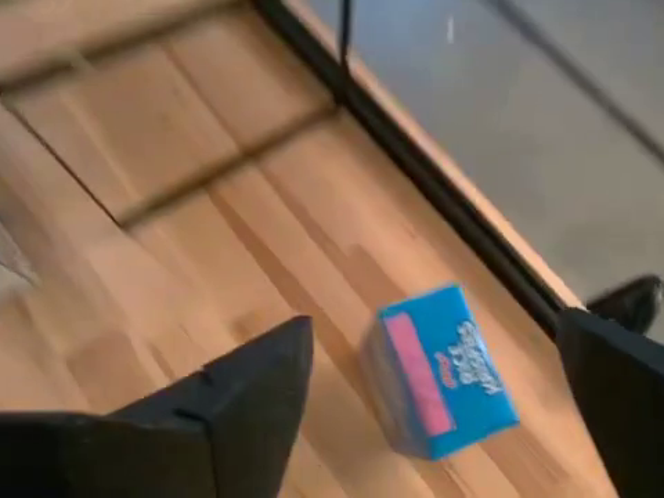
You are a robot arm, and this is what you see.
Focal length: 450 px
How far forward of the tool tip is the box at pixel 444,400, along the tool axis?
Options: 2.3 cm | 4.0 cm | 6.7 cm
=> 6.7 cm
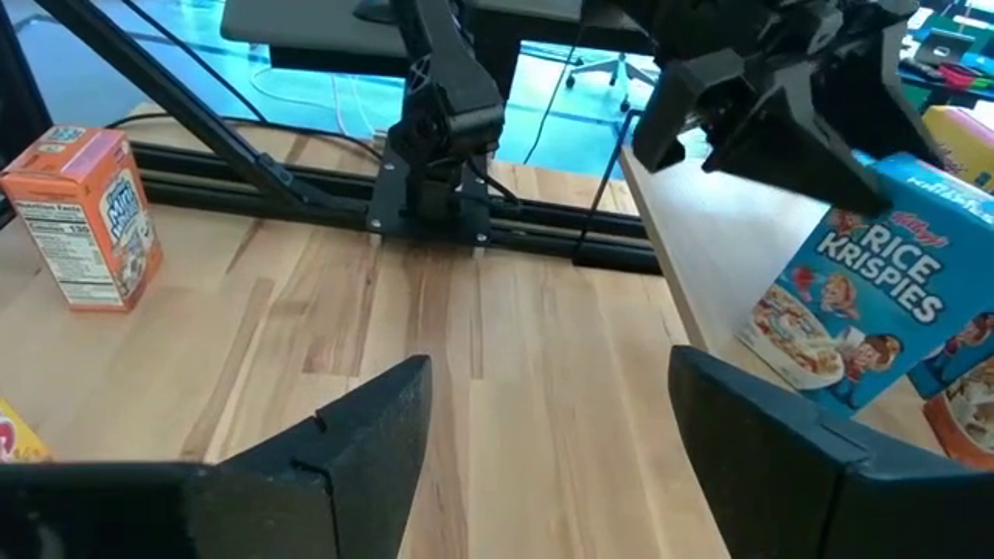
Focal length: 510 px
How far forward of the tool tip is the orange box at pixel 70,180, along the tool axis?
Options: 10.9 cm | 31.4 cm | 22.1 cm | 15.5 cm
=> 22.1 cm
